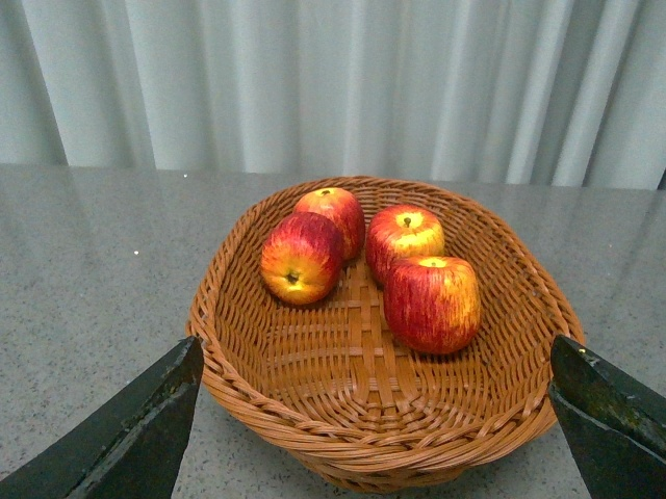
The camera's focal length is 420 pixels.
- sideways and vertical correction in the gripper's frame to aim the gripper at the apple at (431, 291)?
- Right by 54 millimetres, then down by 82 millimetres.
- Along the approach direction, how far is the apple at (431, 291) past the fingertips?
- 139 millimetres.
